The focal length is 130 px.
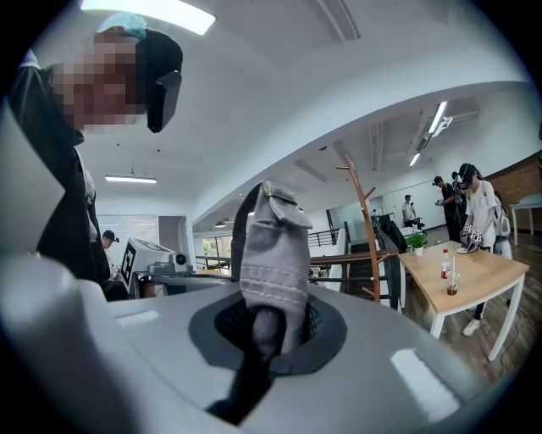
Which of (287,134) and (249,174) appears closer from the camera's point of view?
(287,134)

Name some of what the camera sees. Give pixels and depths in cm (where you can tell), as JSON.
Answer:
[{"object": "dark stair railing", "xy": [356, 258], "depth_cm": 99.1}, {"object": "slim wooden coat rack", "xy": [366, 230]}, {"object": "red-capped bottle", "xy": [445, 266]}, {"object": "light wooden tabletop", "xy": [474, 267]}, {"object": "grey cap", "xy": [273, 247]}]

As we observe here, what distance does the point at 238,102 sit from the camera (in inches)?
77.83

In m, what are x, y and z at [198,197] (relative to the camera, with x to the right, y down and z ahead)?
(-2.324, -0.579, 3.730)

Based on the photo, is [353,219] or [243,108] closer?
[243,108]

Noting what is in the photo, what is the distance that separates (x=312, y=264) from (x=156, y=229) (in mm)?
4455

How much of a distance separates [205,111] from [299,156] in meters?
2.260

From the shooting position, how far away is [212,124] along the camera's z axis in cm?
234.5

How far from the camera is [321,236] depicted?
785.6cm

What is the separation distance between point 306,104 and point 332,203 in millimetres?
7123

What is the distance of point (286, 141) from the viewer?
1.450 metres

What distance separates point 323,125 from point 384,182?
6.202m

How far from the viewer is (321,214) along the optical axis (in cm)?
802.8

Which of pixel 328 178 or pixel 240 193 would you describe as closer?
pixel 240 193

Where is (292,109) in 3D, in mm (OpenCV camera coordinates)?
(283, -1430, 1416)

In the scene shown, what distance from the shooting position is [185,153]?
2.928 meters

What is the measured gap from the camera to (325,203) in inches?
300.08

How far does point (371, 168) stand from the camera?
5.038 metres
